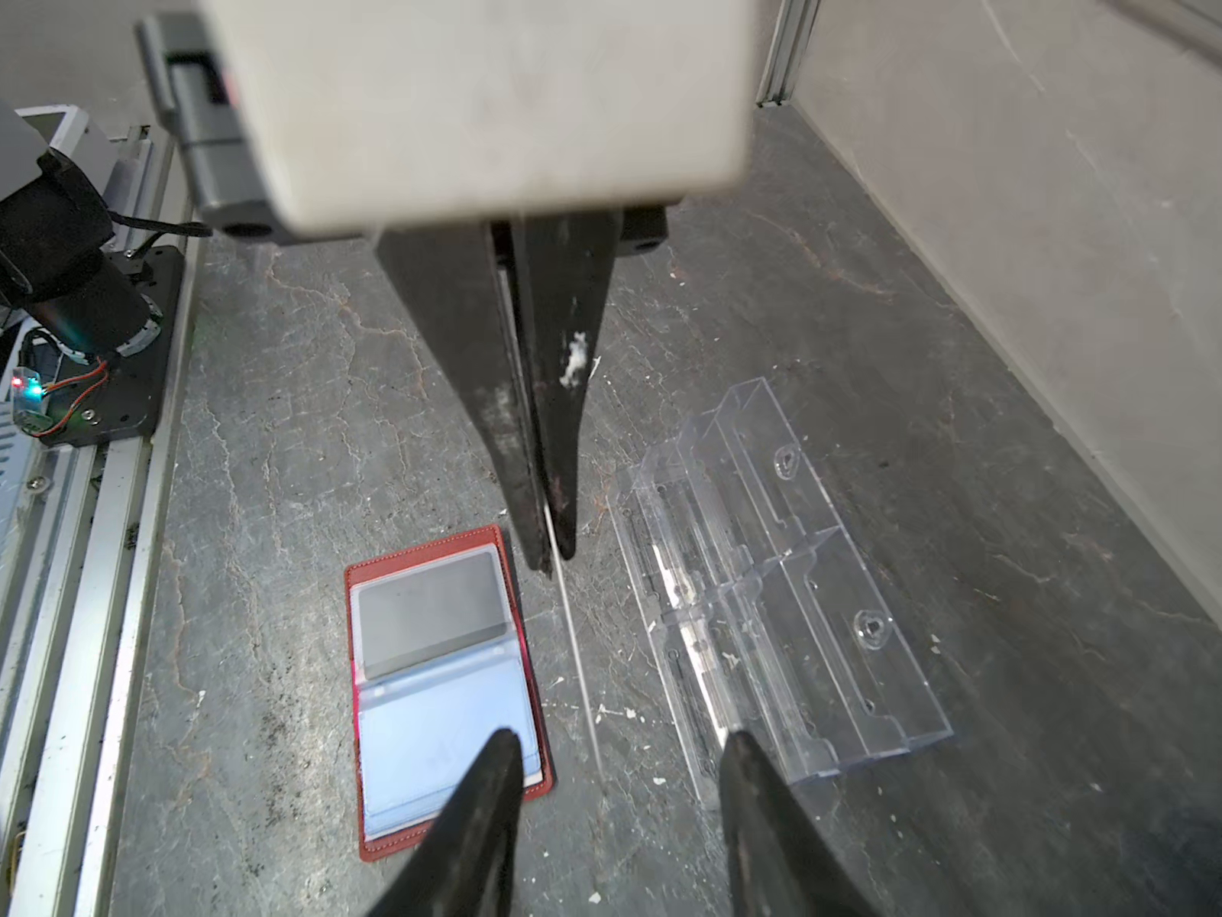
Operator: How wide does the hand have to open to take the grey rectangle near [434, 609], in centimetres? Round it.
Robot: I'd put it at 6 cm.
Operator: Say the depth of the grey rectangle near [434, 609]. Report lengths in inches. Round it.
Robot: Close to 13 in.
